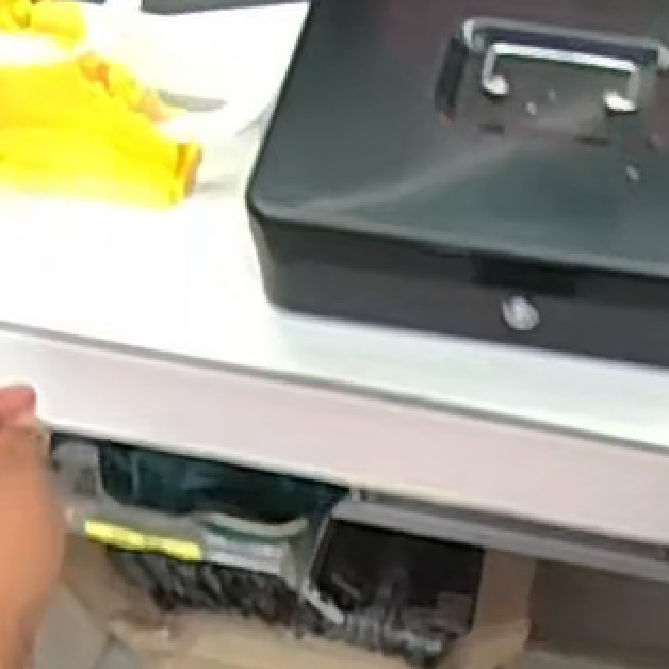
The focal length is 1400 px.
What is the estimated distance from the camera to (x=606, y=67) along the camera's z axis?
0.76 meters

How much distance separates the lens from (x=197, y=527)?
3.562ft

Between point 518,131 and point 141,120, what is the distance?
0.707 feet

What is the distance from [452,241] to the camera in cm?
72.3

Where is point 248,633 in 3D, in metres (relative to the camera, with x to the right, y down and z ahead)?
(-0.090, 0.316, 1.479)

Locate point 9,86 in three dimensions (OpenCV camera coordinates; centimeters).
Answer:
(-17.4, -13.4, 79.7)

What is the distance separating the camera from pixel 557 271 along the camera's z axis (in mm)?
715

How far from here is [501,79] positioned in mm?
757

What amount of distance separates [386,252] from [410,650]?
768 millimetres

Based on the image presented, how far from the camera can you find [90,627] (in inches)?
57.62

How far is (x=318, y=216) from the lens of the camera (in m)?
0.73

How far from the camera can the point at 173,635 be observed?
58.02 inches

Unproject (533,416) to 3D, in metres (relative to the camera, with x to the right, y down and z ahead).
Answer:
(0.108, 0.045, 0.751)

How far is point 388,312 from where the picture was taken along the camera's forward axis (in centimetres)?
74.9

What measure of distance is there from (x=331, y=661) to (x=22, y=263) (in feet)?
2.38
